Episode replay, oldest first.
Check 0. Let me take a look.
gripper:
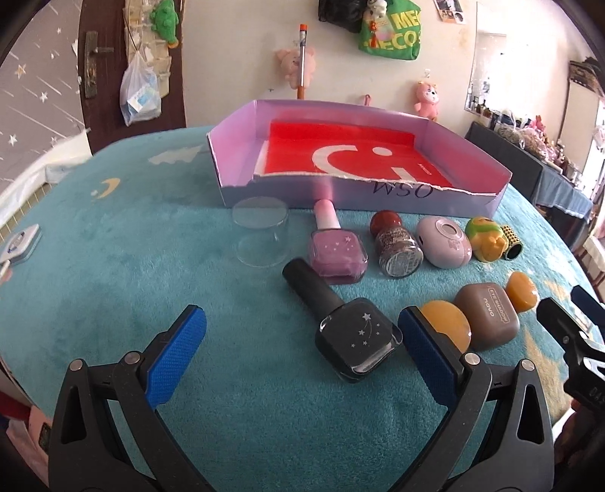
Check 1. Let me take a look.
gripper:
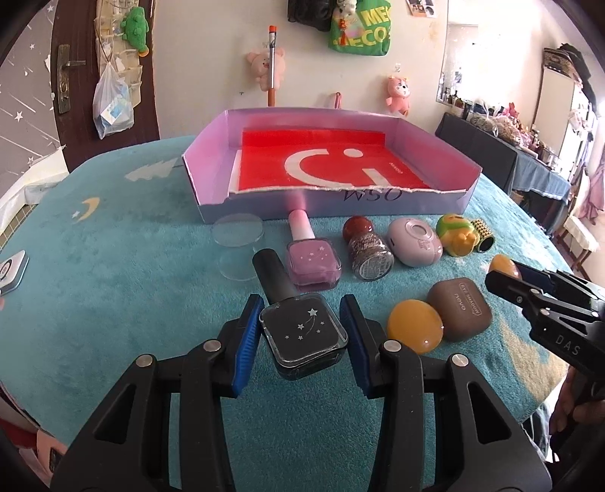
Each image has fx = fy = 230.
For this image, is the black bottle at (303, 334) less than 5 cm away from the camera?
no
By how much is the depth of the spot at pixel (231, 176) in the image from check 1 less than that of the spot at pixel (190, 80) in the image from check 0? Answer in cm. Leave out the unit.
72.7
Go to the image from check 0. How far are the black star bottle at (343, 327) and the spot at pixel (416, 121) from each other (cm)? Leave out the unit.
39.2
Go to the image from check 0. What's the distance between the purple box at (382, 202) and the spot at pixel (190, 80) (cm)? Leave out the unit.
139.6
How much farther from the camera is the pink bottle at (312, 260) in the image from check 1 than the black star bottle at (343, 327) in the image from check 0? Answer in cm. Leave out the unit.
5.2
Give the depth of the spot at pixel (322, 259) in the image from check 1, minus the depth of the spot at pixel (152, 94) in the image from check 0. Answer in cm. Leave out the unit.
-47.3
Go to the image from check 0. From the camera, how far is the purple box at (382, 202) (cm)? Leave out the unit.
19.5
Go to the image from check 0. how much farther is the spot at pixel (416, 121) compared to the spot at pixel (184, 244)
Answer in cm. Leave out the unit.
17.4
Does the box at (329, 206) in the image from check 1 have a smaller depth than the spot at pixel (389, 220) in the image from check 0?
no
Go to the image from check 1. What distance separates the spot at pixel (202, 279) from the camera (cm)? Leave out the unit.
15.8
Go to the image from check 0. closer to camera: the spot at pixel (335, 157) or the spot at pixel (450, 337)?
spot at pixel (450, 337)
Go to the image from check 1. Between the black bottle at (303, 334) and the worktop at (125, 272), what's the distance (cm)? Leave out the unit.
16.0
